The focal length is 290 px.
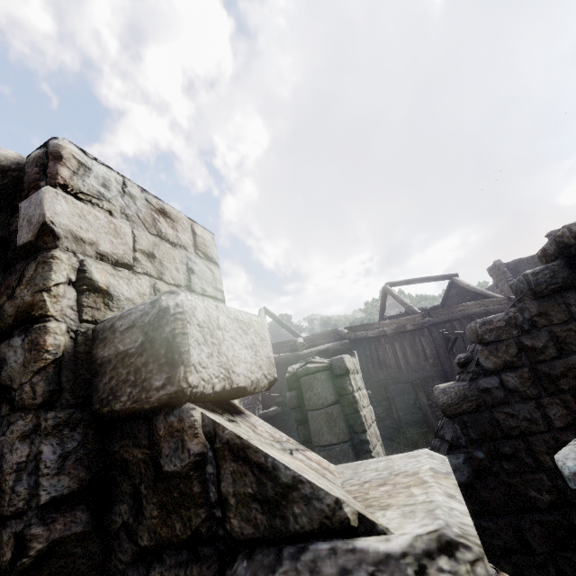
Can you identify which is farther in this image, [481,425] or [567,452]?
[481,425]

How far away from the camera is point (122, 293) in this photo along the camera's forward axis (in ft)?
4.91

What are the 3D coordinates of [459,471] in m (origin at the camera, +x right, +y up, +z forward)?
(2.71, -2.90, 4.55)

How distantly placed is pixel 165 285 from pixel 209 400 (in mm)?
831

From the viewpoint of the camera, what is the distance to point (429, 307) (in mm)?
22859

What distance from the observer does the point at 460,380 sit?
5250 millimetres

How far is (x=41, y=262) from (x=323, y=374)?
4.83 m

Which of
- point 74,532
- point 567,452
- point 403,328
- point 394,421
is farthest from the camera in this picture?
point 403,328

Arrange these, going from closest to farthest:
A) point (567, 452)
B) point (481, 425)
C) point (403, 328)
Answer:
point (567, 452) → point (481, 425) → point (403, 328)

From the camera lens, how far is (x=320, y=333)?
1568cm

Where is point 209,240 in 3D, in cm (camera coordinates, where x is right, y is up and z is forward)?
(-68, 41, 247)

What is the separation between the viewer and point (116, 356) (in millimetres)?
1181

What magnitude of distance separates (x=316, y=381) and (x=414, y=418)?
14.1 meters

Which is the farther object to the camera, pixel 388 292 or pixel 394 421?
pixel 388 292

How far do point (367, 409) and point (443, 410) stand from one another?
1.44 m

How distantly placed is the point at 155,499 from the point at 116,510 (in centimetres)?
19

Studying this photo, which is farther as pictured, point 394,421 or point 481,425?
point 394,421

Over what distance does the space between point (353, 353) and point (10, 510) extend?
12.9 m

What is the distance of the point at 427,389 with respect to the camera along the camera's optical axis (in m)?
14.4

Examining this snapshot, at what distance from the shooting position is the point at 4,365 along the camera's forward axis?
1.15 m

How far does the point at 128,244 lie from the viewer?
1.62 meters

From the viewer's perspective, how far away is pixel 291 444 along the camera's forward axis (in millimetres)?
1444

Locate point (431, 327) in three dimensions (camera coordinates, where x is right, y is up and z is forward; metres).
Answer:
(7.71, -2.10, 15.47)
